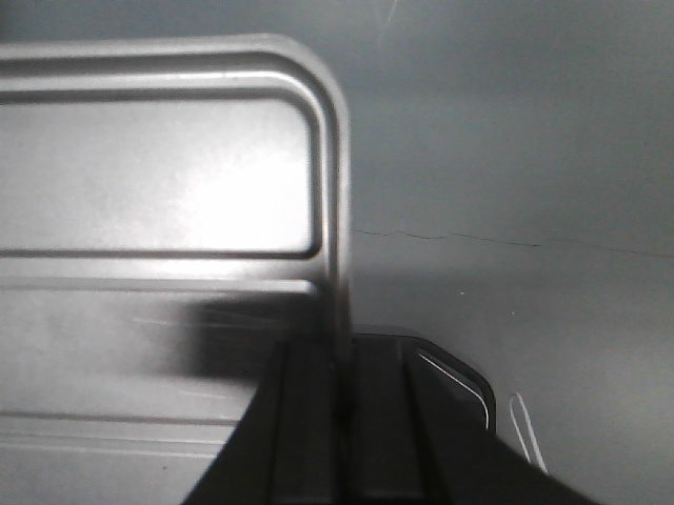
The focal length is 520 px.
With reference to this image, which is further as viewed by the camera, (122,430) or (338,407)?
(122,430)

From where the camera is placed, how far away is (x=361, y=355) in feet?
0.339

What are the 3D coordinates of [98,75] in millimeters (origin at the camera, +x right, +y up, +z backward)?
(-53, 36, -118)

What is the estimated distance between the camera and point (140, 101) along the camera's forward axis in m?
0.122

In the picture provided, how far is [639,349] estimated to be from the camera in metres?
0.931

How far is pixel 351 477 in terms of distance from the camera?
7.7cm

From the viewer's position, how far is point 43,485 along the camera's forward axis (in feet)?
0.484

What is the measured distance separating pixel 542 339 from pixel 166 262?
921 mm

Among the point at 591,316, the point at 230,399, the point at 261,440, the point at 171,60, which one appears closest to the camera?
the point at 261,440

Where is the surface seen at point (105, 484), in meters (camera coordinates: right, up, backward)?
(-0.064, -0.070, -0.146)

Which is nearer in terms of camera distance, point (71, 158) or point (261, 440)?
point (261, 440)

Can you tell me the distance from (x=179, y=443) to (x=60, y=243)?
6.2 cm

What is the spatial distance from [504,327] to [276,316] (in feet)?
2.888

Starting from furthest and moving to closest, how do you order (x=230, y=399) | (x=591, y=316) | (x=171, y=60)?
(x=591, y=316) > (x=230, y=399) > (x=171, y=60)

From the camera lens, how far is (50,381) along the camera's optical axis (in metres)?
0.139

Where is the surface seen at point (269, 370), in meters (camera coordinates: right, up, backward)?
(-0.013, -0.026, -0.100)

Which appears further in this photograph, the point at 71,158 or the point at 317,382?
the point at 71,158

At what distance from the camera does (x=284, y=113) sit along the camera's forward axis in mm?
118

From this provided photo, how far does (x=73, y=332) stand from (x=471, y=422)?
0.342 ft

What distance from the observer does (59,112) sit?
0.413 feet

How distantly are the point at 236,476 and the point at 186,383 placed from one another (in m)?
0.072

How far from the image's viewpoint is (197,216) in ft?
0.415

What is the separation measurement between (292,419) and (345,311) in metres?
0.038
